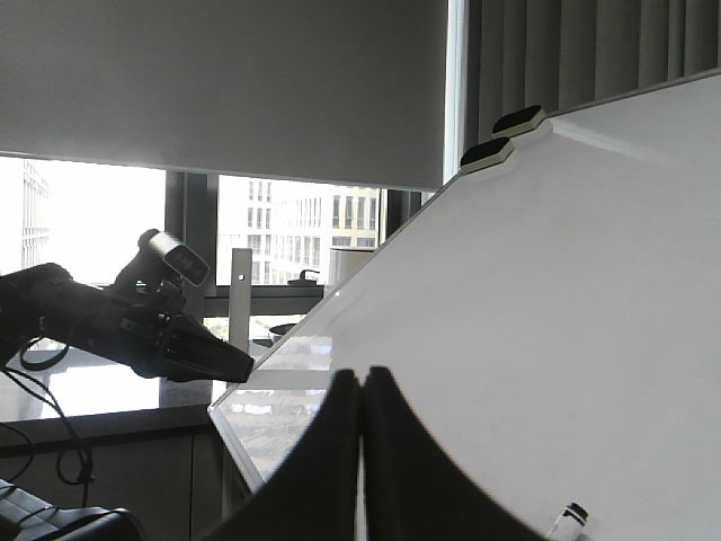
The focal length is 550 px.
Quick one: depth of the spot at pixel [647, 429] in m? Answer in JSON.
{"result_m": 0.41}
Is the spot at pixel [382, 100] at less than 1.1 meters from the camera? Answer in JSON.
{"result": false}
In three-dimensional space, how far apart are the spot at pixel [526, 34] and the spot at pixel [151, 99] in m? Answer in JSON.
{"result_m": 1.02}
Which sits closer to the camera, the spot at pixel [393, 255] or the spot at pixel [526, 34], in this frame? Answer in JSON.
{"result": "spot at pixel [393, 255]"}
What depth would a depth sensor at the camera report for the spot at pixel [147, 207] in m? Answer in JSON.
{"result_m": 1.84}
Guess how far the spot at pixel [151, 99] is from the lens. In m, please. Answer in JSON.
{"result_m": 1.46}
